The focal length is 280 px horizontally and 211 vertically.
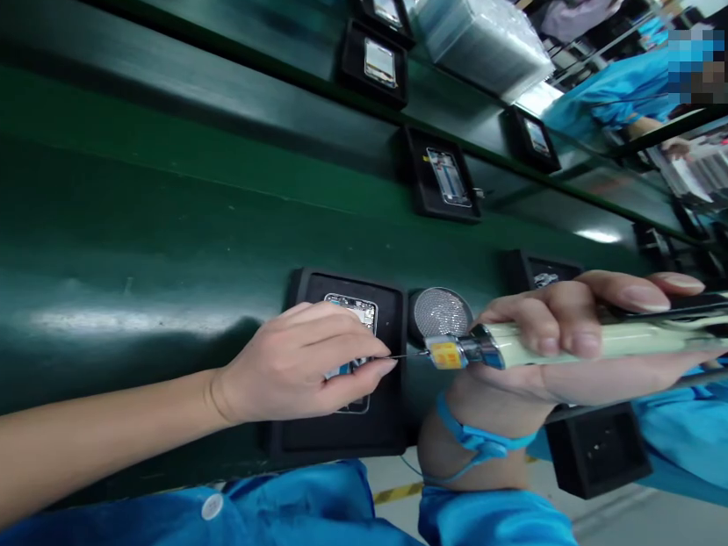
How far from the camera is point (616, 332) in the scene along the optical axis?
16.9 cm

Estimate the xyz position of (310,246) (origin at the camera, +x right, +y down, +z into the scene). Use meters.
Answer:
(-0.070, -0.046, 0.357)

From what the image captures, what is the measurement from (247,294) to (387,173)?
37.6 cm

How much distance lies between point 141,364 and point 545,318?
298mm

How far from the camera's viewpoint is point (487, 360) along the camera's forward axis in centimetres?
17.6

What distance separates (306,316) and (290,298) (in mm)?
139

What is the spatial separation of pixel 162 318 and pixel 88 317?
0.06 meters

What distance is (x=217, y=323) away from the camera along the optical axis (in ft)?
0.83

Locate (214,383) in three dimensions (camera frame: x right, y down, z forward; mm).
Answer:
(-102, 101, 172)

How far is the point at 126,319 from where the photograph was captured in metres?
0.21

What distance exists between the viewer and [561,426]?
19.33 inches

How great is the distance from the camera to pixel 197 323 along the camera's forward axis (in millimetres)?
243

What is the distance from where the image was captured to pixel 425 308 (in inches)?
16.40

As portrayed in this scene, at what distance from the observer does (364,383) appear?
181mm

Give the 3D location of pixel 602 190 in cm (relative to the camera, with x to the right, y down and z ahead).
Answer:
(93.9, -43.9, 139.6)

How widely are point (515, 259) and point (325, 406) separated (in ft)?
2.00

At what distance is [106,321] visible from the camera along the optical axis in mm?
197

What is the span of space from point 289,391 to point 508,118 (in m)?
1.10
